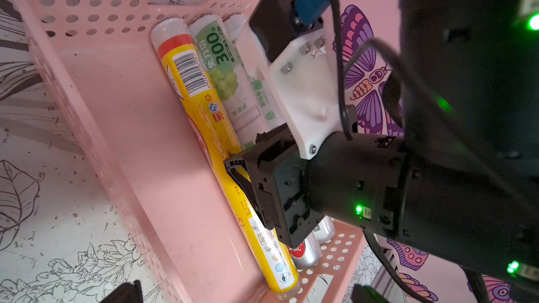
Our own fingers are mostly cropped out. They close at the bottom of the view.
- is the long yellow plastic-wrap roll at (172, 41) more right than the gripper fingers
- No.
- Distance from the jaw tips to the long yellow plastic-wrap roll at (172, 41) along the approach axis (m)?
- 0.181 metres.
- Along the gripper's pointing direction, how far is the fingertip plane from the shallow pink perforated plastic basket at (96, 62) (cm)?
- 15.5 centimetres.
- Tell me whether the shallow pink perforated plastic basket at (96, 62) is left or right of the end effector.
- Left.
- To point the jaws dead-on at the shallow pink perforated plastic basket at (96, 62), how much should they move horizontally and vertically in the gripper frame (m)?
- 0.133 metres left; 0.077 metres up.
